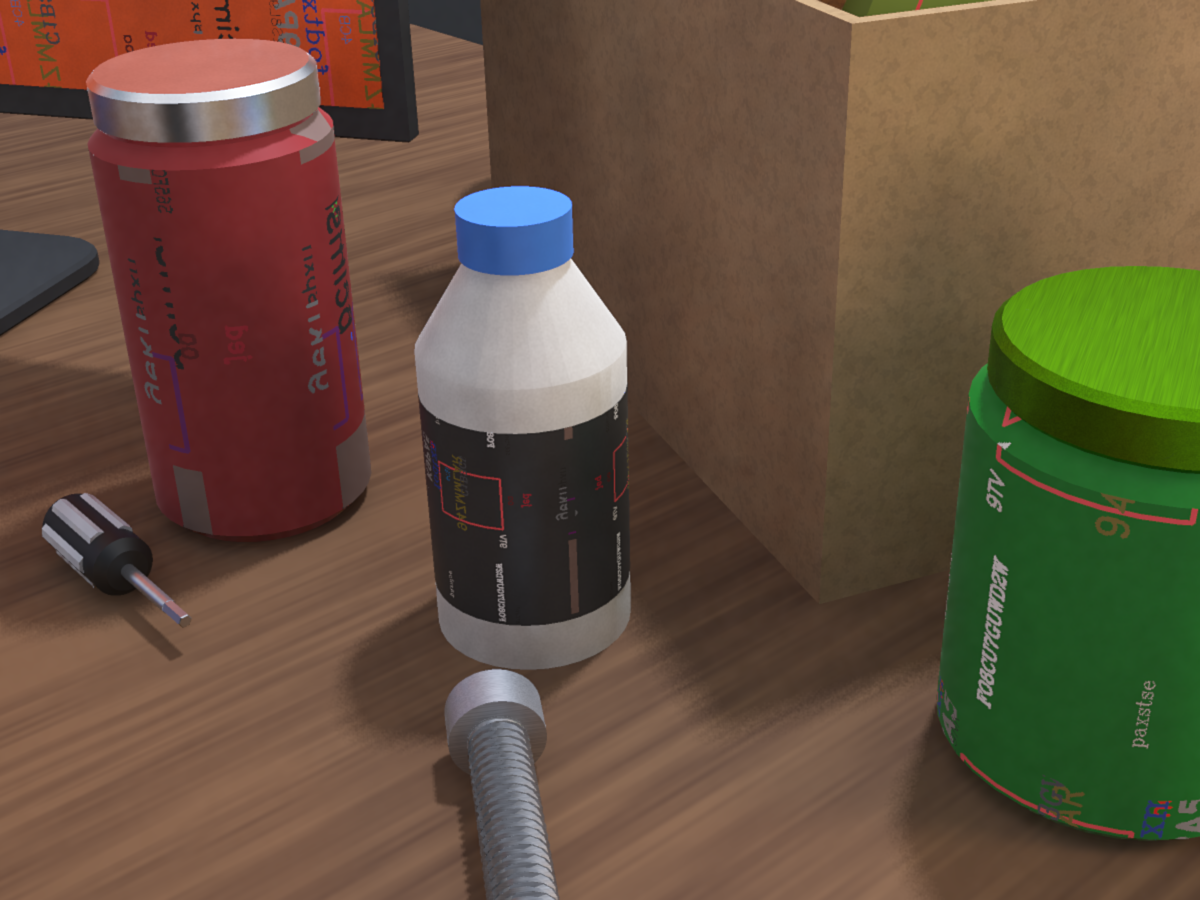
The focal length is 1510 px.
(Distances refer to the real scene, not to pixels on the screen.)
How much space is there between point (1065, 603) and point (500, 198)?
0.173m

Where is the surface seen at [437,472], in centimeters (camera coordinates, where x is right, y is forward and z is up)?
(-4.4, 40.5, -0.6)

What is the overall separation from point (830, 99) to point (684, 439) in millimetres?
165

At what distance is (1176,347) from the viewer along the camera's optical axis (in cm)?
32.8

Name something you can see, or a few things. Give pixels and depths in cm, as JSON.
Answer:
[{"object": "jar", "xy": [232, 283], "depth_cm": 43.6}]

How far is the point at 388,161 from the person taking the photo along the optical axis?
82.3 centimetres

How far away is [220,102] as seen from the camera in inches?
16.31

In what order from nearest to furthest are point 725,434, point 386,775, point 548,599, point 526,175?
1. point 386,775
2. point 548,599
3. point 725,434
4. point 526,175

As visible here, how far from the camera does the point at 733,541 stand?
47.8cm

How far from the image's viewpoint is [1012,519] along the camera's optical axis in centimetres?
33.5

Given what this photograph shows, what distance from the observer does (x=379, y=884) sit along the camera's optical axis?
1.154ft

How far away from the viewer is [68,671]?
0.427 metres

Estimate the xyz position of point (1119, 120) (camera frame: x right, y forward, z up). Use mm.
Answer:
(141, 409, 89)

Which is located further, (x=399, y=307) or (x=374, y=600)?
(x=399, y=307)

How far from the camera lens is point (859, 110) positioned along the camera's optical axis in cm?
37.6

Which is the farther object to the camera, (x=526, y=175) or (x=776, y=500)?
(x=526, y=175)

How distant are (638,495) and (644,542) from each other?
2.9cm

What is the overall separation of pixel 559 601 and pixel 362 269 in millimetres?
316
